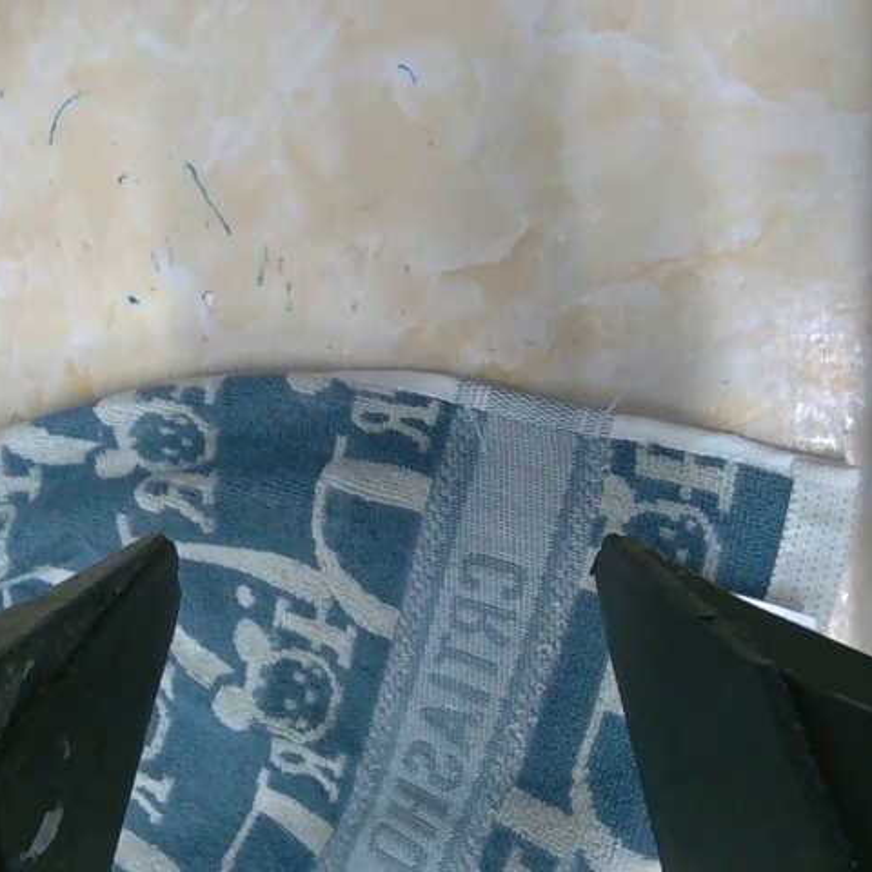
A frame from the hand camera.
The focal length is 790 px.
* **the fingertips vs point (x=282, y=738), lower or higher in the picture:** higher
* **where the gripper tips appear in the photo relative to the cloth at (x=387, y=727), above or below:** above
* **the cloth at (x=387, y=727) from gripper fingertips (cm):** 10
